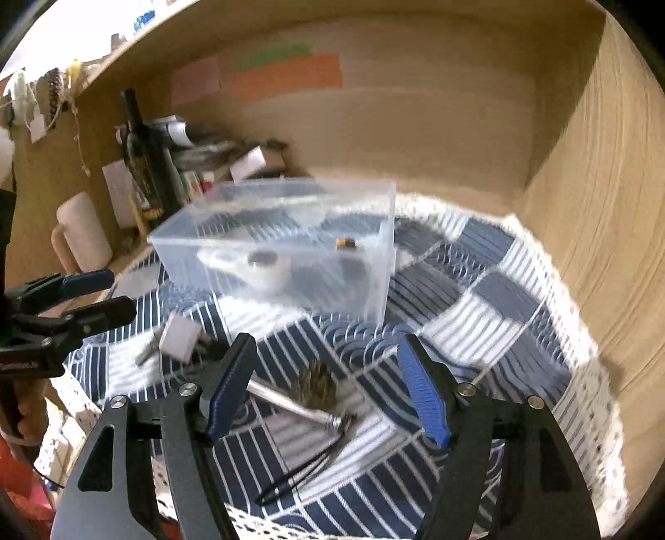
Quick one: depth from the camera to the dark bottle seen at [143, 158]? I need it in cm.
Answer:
approximately 30.1 centimetres
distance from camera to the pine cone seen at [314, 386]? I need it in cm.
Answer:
approximately 15.4 centimetres
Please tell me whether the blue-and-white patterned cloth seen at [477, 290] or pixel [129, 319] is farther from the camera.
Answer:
the blue-and-white patterned cloth seen at [477, 290]
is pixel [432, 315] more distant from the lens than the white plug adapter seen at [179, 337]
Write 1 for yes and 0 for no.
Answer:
1
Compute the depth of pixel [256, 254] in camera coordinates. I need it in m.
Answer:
approximately 0.204 metres
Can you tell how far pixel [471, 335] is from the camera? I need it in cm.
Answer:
approximately 19.2 centimetres
